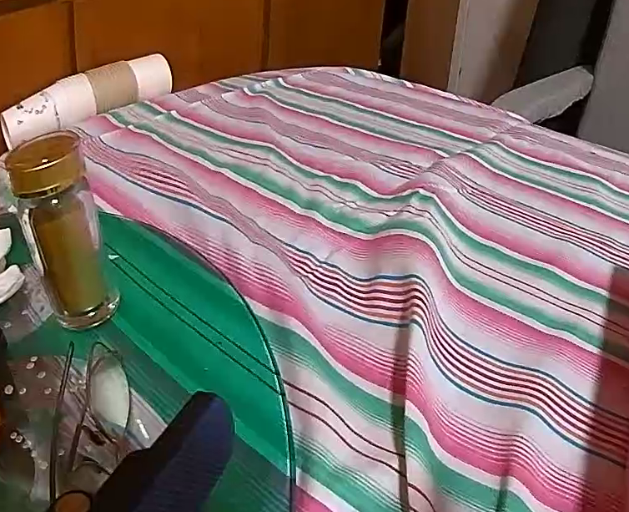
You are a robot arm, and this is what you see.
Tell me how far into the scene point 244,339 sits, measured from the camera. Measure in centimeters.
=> 27.1 centimetres
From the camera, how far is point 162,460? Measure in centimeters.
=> 8.8 centimetres
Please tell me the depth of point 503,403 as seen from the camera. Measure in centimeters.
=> 22.8 centimetres
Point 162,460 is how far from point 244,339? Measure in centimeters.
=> 18.3 centimetres
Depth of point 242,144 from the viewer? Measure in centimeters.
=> 51.3 centimetres
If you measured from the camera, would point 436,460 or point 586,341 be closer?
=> point 436,460
